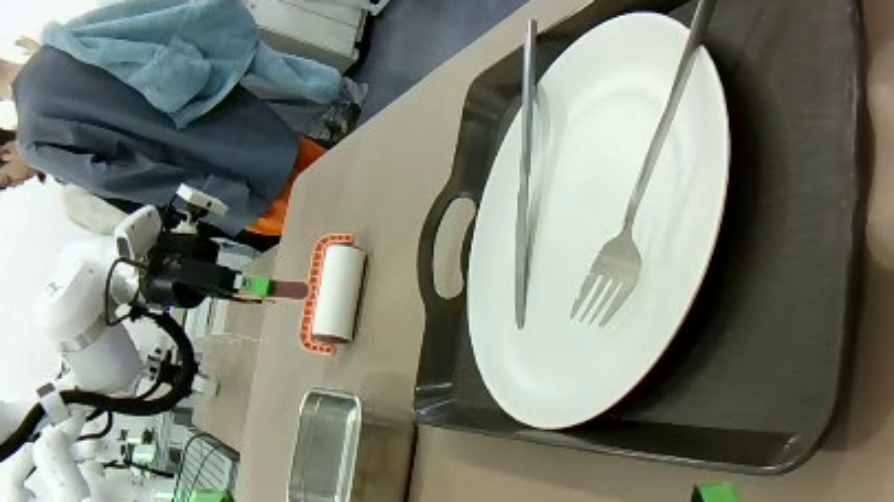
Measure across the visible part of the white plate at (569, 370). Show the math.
Actual size ~ 25.1 cm
Edge pixels: (519, 420), (677, 25)
Size in the image = sqrt((677 - 519)**2 + (420 - 25)**2) = 425 px
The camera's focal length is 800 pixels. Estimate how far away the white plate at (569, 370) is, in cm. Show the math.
Depth = focal length * actual size / size in the image = 800 * 25.1 / 425 = 47.2 cm
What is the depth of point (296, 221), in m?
1.225
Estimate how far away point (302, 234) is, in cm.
116.8
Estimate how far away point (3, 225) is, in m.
3.842
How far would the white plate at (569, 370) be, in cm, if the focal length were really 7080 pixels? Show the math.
Depth = focal length * actual size / size in the image = 7080 * 25.1 / 425 = 418.1 cm
